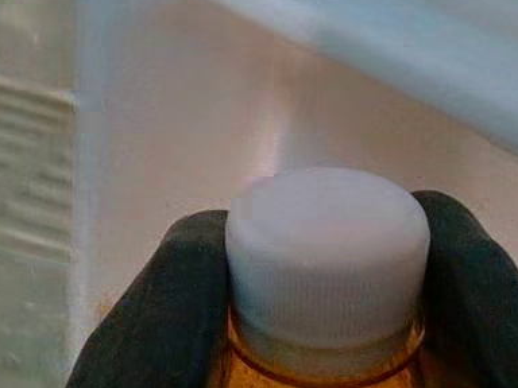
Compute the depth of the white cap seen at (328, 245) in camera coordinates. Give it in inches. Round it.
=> 3
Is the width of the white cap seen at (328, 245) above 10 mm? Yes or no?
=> Yes.
